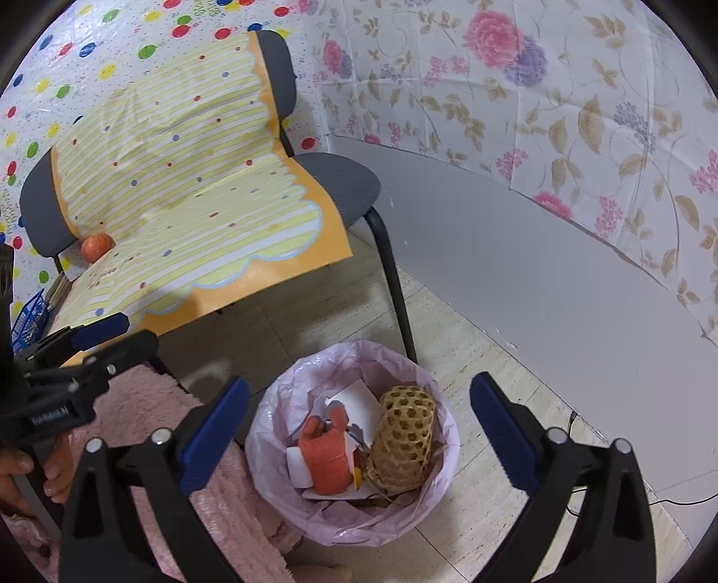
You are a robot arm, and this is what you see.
The image puts point column 465, row 177 at a depth of 0.481 meters.
The direct distance between point column 538, row 361 and point column 349, row 495 works out to 0.509 meters.
The segment joining point column 204, row 414 and point column 234, row 165 has a length of 0.604 meters.
Between point column 204, row 414 and point column 234, row 165, the one lying at greater depth is point column 234, row 165.
The straight-line distance between point column 465, row 177 and point column 490, row 171 is 0.067 meters.
